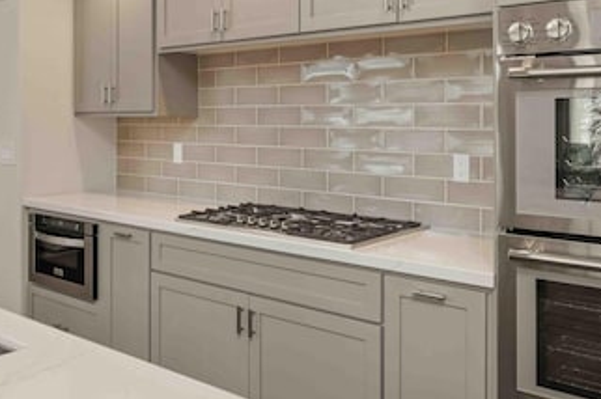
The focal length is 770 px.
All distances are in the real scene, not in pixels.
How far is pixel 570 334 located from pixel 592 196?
38cm

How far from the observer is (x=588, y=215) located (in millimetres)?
2104

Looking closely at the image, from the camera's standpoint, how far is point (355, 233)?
9.42ft

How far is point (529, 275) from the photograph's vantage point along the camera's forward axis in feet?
7.22

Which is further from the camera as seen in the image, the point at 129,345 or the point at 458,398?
the point at 129,345

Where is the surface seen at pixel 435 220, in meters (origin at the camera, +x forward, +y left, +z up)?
(3.19, -0.55, -0.09)

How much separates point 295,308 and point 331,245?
0.30 metres

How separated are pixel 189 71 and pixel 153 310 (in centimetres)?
134

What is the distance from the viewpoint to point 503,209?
7.43ft

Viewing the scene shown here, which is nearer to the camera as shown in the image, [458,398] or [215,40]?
[458,398]

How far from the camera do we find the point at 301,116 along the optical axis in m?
3.63

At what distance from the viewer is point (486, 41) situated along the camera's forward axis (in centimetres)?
301

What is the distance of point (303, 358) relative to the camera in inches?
110

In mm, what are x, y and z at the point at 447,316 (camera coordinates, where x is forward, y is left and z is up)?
(2402, -451, -362)

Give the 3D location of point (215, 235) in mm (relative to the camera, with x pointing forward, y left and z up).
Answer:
(3070, 340, -147)

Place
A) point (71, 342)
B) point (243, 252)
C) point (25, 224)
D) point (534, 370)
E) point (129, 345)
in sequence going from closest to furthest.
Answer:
point (71, 342) < point (534, 370) < point (243, 252) < point (129, 345) < point (25, 224)

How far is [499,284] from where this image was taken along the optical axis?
2.26 meters

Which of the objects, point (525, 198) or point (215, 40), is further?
point (215, 40)

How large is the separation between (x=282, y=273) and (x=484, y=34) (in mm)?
1186

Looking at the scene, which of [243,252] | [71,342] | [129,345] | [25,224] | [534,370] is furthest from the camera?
[25,224]

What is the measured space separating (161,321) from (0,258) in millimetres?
1519

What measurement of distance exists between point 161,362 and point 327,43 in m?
1.60

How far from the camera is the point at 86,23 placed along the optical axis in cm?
432
